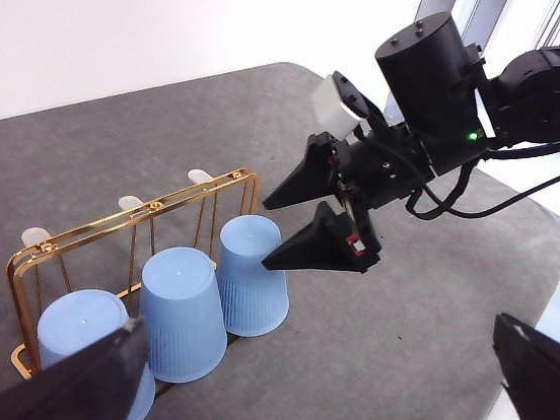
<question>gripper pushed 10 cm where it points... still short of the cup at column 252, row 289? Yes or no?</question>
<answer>Yes.</answer>
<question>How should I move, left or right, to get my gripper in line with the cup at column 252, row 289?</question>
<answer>Left, no doubt.</answer>
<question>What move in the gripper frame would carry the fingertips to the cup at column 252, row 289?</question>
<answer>Move the gripper 6.9 cm to the left, 14.7 cm down and 28.6 cm forward.</answer>
